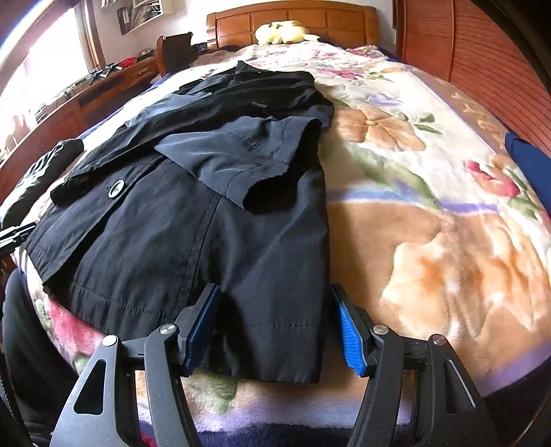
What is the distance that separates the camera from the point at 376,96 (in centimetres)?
34.7

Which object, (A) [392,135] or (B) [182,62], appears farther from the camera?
(B) [182,62]

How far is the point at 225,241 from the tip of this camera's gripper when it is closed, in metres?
0.05

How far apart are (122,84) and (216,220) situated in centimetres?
173.0

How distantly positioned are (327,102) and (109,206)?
34.1cm

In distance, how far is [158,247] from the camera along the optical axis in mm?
134

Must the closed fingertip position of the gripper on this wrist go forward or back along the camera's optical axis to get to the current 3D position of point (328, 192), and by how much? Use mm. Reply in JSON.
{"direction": "forward", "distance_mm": 46}

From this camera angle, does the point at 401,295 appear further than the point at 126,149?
No

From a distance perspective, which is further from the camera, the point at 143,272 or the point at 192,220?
the point at 192,220

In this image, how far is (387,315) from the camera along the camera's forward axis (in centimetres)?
10.1

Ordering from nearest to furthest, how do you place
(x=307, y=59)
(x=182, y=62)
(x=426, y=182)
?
(x=426, y=182) → (x=307, y=59) → (x=182, y=62)

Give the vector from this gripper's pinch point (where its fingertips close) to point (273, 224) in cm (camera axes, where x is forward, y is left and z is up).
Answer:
(1.3, 0.1, 4.3)

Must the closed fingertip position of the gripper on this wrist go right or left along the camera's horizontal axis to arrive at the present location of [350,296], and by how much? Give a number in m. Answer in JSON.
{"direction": "right", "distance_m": 0.042}

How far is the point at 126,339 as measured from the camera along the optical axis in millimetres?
94

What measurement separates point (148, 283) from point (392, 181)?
0.21 m

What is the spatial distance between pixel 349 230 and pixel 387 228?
2.8 centimetres

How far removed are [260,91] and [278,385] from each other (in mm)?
363

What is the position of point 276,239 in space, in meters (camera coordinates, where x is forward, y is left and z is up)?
(0.132, -0.001, -0.003)

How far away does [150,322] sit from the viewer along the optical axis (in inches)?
4.05

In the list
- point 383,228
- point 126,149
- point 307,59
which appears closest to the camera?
point 383,228

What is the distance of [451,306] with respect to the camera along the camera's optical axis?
9.2 cm

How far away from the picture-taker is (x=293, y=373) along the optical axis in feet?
0.27

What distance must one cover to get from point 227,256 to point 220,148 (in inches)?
4.52

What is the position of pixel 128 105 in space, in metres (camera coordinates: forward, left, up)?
(0.599, 0.585, 0.520)

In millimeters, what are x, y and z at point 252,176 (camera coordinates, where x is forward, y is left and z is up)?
(160, 16, 45)

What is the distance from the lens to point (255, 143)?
192mm

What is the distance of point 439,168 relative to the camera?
7.31 inches
